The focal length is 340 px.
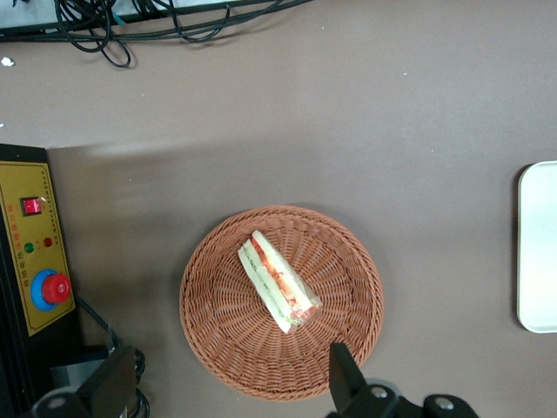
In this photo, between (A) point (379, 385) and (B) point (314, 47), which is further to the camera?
(B) point (314, 47)

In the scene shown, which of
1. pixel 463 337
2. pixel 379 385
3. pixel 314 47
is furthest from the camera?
pixel 463 337

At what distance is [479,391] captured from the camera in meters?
0.546

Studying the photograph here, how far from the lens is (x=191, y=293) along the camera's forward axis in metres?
0.488

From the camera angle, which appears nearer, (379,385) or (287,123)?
(379,385)

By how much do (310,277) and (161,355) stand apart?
0.282m

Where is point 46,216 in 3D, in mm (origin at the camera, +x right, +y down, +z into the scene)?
(-344, 4, 492)

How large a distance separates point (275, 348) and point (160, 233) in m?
0.257

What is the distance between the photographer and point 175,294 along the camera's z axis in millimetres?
542

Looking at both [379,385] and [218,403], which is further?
[218,403]

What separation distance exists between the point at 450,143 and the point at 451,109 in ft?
0.162

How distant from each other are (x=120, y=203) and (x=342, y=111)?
37.0 centimetres

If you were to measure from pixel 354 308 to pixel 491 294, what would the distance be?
219mm

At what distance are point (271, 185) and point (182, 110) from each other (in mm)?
176

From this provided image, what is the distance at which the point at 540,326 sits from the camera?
0.524 metres

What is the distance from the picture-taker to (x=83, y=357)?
0.495m

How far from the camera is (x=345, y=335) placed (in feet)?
1.706

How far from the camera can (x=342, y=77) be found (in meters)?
0.496

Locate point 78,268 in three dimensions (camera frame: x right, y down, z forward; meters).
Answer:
(-0.326, 0.089, 0.542)

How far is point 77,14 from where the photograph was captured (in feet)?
1.613

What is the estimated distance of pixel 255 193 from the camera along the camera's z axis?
0.519 m

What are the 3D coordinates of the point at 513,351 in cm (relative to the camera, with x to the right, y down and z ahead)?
(37.1, 22.0, 53.6)

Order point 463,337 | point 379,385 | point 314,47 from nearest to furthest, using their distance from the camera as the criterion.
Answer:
point 379,385 → point 314,47 → point 463,337
